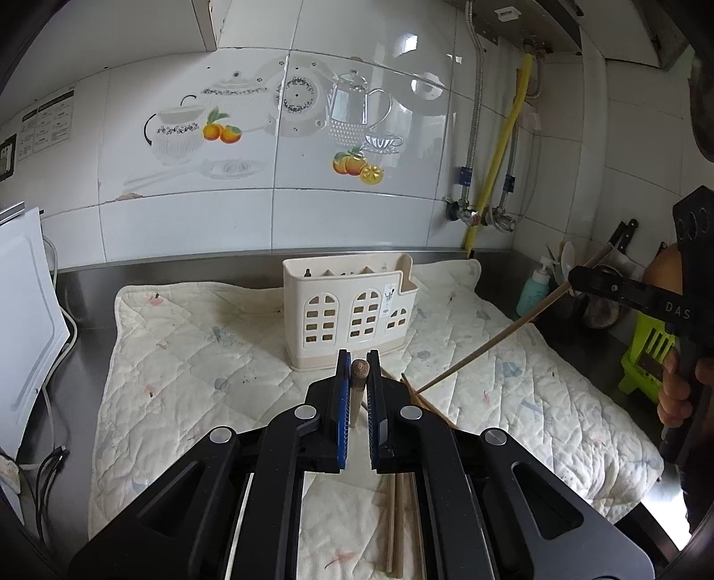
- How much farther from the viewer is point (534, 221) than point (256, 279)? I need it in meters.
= 0.183
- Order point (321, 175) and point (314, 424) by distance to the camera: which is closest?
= point (314, 424)
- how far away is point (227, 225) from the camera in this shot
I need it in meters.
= 0.416
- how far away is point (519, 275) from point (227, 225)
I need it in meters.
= 0.730
